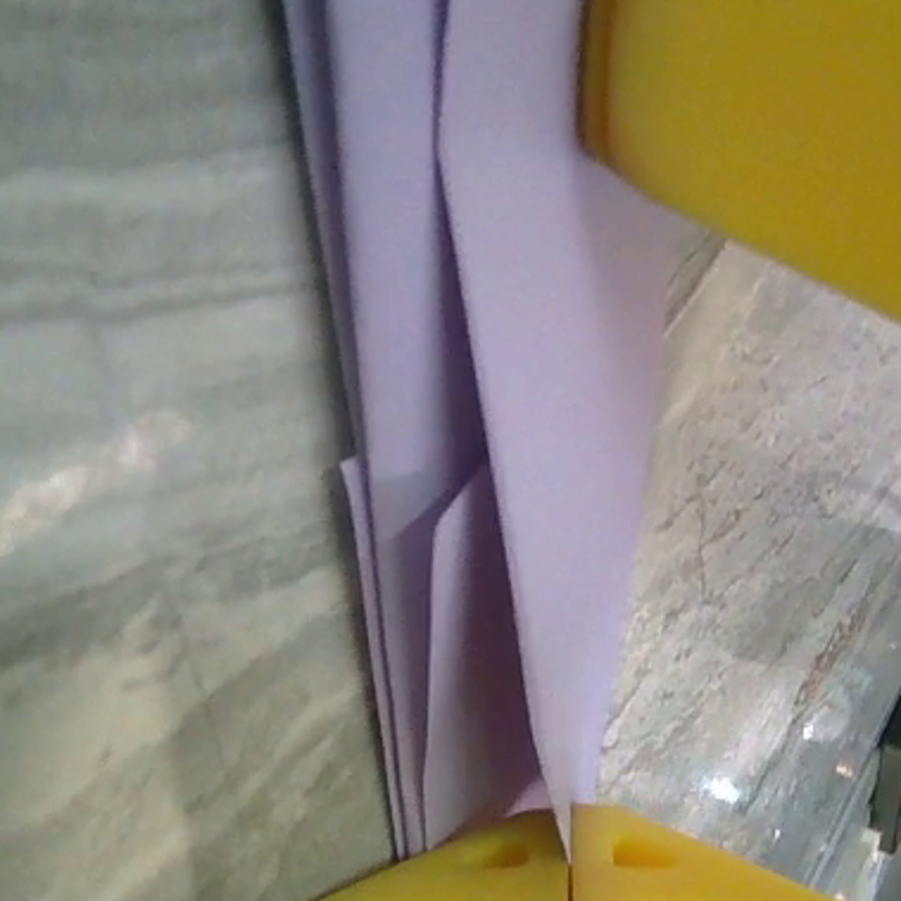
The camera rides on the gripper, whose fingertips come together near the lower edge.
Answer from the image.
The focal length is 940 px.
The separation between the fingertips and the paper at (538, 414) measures 1.8 in.
